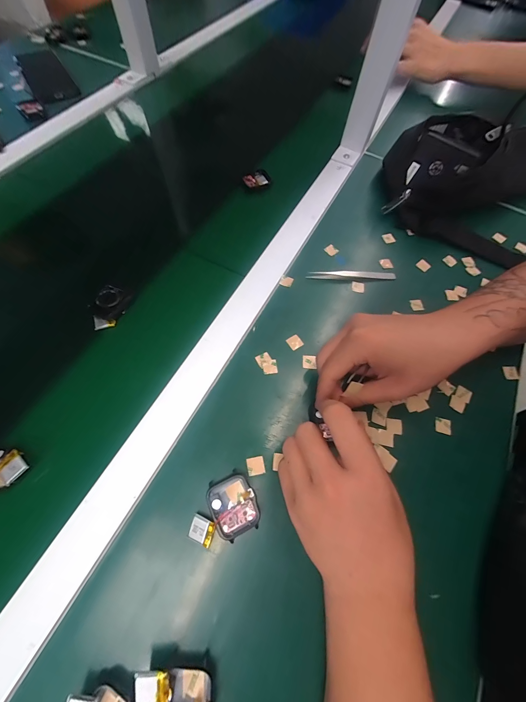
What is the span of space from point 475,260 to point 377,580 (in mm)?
409

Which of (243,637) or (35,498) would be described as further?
(35,498)

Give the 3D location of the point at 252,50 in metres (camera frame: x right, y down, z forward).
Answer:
(-0.037, -1.033, 0.930)

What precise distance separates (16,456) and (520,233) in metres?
0.696

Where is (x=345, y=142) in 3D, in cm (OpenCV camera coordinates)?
(18.0, -45.6, 59.1)

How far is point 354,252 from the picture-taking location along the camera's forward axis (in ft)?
1.228

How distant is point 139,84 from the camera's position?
0.544 metres

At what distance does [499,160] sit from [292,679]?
0.569 m

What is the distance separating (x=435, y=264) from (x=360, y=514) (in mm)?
349

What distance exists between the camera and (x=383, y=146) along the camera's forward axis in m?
0.640

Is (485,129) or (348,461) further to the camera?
(485,129)

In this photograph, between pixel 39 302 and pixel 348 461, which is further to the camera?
pixel 39 302

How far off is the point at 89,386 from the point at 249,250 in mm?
788

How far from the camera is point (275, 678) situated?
0.194 metres

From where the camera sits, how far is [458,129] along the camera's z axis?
390 mm

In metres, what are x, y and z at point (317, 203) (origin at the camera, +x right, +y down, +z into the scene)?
(0.085, -0.233, 0.428)

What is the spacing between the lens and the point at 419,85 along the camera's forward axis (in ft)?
1.893

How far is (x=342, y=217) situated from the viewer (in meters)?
0.398

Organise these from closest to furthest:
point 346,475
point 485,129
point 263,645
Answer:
point 346,475
point 263,645
point 485,129

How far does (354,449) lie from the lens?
7.23 inches

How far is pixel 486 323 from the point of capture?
0.226m

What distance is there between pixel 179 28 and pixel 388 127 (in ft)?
3.288

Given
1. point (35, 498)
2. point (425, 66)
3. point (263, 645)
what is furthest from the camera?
point (35, 498)
